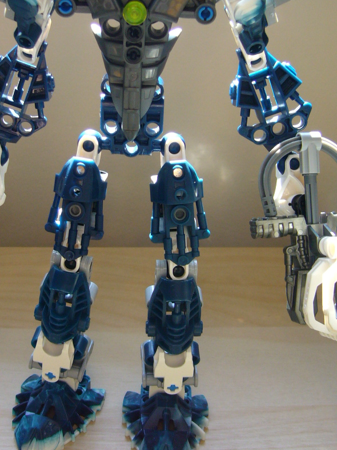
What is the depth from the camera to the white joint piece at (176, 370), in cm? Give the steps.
Edge pixels: (159, 346), (180, 394)
Real span parallel to the image plane ≈ 2.2 cm
Apparent span = √((180 − 159)² + (394 − 346)²) = 52 px
Focal length ≈ 740 px
Depth = focal length × real span / apparent span = 740 × 2.2 / 52 = 31.3 cm
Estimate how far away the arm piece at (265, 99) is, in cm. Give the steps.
Edge pixels: (266, 50), (267, 149)
Real span parallel to the image plane ≈ 3.9 cm
Apparent span = √((267 − 266)² + (149 − 50)²) = 99 px
Depth = focal length × real span / apparent span = 740 × 3.9 / 99 = 29.2 cm
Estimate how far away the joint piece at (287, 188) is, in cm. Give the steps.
Edge pixels: (290, 153), (289, 216)
Real span parallel to the image plane ≈ 2.6 cm
Apparent span = √((290 − 289)² + (216 − 153)²) = 63 px
Depth = focal length × real span / apparent span = 740 × 2.6 / 63 = 30.5 cm
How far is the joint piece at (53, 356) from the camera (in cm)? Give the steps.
Edge pixels: (67, 340), (56, 381)
Real span parallel to the image plane ≈ 1.8 cm
Apparent span = √((67 − 56)² + (381 − 340)²) = 42 px
Depth = focal length × real span / apparent span = 740 × 1.8 / 42 = 31.7 cm
